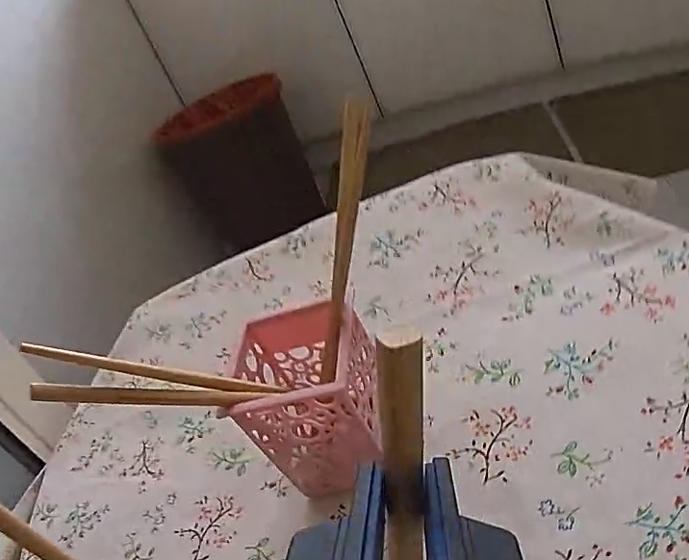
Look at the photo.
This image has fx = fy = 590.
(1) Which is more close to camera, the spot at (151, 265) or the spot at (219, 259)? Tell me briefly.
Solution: The spot at (151, 265), I think.
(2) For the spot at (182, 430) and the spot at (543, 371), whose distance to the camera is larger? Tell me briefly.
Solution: Farther: the spot at (182, 430)
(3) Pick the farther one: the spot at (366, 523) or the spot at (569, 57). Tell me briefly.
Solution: The farther one is the spot at (569, 57).
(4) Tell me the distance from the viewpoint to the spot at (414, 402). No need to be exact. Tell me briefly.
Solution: Its depth is about 11 cm.
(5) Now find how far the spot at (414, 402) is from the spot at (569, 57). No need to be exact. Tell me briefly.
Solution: Roughly 125 cm.
